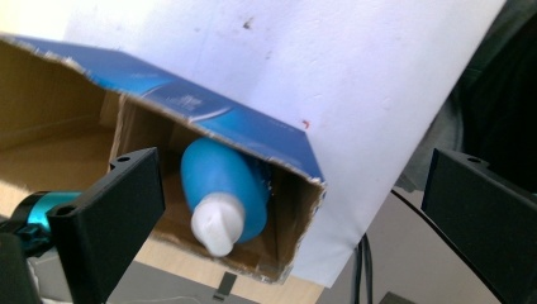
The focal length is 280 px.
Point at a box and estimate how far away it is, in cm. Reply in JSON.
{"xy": [94, 105], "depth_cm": 32.4}
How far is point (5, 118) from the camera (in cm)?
21.5
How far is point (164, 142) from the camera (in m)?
0.323
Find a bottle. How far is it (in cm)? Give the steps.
Position in the image: (224, 176)
Opposite edges: (186, 197), (267, 197)
Size in pixels = 267 − 186 = 81 px
Actual size ≈ 5.9 cm
Distance from the camera = focal length × actual size / size in pixels = 280 × 5.9 / 81 = 20.4 cm
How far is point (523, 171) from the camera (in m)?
0.344
